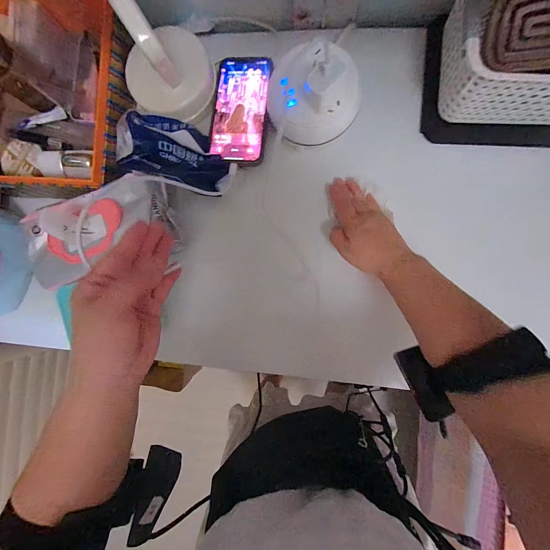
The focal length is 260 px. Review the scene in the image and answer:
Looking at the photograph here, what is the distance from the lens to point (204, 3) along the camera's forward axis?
0.37m

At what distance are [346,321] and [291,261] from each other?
0.12m

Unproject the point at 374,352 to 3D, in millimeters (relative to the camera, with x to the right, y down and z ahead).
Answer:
(136, 107, 362)

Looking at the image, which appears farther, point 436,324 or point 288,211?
point 288,211

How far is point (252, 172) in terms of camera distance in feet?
1.23

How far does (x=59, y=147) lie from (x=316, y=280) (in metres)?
0.44

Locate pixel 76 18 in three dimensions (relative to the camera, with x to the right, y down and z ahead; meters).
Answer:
(-0.299, -0.388, 0.398)

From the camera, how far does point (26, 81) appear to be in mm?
377

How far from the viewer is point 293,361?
0.39 meters

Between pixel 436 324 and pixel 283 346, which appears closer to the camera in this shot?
pixel 436 324

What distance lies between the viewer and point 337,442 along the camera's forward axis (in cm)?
35.3

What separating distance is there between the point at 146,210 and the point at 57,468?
263mm

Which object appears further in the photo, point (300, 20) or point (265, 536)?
point (300, 20)

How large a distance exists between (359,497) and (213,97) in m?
0.54

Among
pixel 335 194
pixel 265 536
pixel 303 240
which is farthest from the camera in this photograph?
pixel 303 240

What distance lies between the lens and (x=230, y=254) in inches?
15.53

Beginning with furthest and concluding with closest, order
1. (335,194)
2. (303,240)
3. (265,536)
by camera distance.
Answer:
(303,240), (335,194), (265,536)

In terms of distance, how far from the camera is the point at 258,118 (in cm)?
37.1

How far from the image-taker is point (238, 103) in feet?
1.25

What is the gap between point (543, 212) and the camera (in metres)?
0.39

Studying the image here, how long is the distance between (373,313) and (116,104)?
1.518 feet

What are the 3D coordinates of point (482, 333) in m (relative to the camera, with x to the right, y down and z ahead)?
(0.165, 0.047, 0.210)

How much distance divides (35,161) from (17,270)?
0.17m
